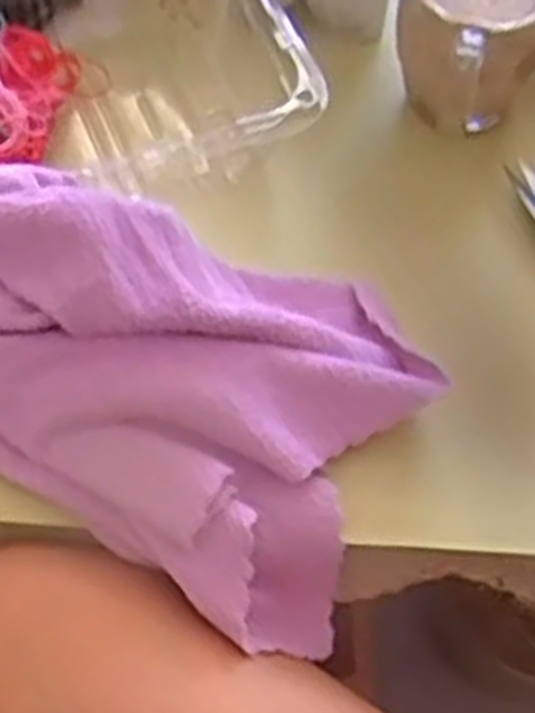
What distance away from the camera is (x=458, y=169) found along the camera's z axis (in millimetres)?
595

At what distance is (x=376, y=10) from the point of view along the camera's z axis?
65.1 cm

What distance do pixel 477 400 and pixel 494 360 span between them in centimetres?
2.7

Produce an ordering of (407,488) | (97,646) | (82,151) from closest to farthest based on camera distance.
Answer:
1. (97,646)
2. (407,488)
3. (82,151)

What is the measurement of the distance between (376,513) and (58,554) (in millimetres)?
135

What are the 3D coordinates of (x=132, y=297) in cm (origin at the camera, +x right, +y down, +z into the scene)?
(-5.3, -2.3, 45.5)

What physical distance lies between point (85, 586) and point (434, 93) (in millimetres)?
298

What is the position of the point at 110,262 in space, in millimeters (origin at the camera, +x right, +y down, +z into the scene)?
(-62, -36, 455)

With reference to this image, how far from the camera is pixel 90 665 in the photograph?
431 millimetres

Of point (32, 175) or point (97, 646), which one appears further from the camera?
point (32, 175)

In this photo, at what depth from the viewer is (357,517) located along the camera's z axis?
0.479 m

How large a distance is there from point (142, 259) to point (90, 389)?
5.6 centimetres

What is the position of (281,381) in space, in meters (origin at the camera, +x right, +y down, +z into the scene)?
(0.006, 0.011, 0.476)

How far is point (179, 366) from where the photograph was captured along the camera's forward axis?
1.507ft

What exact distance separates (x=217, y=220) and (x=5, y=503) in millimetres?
194

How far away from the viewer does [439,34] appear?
1.829 feet

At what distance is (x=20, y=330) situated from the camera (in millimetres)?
459

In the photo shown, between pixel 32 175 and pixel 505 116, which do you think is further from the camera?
pixel 505 116

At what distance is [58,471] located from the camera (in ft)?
1.519

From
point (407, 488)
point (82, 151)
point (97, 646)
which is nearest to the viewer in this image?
point (97, 646)

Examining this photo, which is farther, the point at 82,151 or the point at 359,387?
the point at 82,151

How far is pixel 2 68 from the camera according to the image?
57.8 cm

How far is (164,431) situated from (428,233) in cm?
19.7
